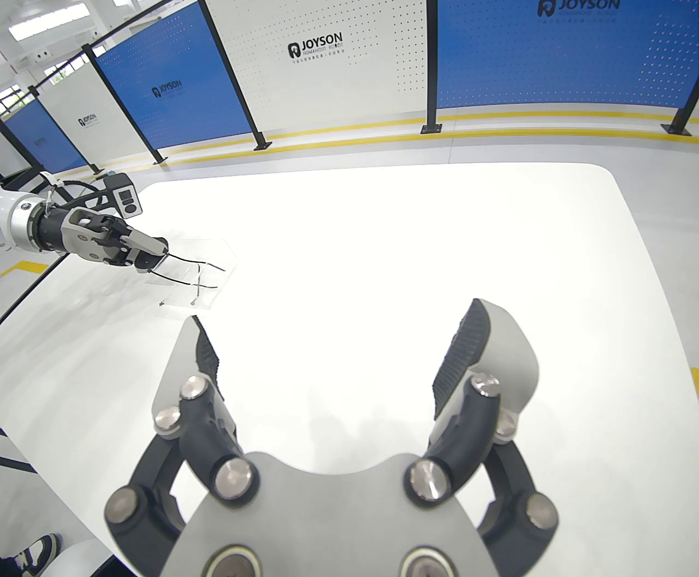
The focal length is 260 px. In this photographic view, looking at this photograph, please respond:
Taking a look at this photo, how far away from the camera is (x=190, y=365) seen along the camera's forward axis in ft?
0.29

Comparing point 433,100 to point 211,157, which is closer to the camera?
point 433,100

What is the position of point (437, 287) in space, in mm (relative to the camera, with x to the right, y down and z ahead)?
(106, -3, 283)

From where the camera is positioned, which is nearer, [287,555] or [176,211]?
[287,555]

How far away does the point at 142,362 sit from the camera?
319 mm

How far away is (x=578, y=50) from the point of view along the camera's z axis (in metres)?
1.18

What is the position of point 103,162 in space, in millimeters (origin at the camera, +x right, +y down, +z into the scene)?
(-2714, -1508, 2927)

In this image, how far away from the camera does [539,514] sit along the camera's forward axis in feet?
0.20

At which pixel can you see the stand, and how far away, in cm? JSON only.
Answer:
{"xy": [215, 257], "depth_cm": 41.8}

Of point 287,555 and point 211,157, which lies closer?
point 287,555

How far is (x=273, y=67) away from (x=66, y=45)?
2291mm

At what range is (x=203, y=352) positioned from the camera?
0.312 ft

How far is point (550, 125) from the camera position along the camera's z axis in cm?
146.3

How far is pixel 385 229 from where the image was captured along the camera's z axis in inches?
14.27

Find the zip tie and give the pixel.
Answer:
(189, 259)

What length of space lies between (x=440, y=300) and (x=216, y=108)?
8.294 ft

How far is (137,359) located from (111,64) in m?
3.06

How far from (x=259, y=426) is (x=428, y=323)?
0.598ft

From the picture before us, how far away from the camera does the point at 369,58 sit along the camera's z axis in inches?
58.06
